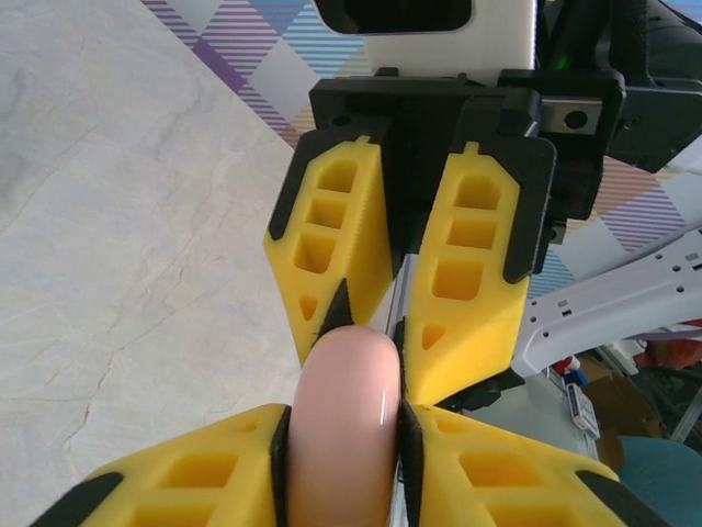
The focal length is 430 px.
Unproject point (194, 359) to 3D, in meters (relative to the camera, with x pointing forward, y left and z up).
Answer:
(0.353, 0.123, -0.078)

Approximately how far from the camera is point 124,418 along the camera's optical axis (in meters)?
0.294

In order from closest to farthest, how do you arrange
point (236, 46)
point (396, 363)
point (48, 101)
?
point (396, 363), point (48, 101), point (236, 46)

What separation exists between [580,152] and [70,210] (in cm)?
35.9

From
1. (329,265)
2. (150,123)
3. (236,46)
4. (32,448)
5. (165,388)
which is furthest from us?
(236,46)

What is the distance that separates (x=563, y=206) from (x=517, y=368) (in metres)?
0.311

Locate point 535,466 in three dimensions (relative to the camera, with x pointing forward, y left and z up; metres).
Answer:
(0.065, -0.029, -0.030)

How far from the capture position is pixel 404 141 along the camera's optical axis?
139 millimetres

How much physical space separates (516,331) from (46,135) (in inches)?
16.10

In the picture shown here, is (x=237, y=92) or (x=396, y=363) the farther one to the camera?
(x=237, y=92)

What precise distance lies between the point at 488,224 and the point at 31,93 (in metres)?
0.429

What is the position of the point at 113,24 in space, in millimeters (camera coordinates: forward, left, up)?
(487, 265, 275)

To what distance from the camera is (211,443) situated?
0.233ft

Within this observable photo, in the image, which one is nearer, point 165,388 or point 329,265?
point 329,265

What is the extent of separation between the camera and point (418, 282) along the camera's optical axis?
3.97 inches

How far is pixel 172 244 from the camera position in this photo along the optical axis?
39.5 centimetres

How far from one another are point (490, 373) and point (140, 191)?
0.380 meters

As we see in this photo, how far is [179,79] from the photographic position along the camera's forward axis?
0.521 meters

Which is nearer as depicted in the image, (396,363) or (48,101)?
(396,363)

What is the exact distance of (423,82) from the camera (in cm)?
12.8

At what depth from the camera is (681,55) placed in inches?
6.97

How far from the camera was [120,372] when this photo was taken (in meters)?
0.307

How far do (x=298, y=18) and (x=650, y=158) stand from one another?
20.94 inches
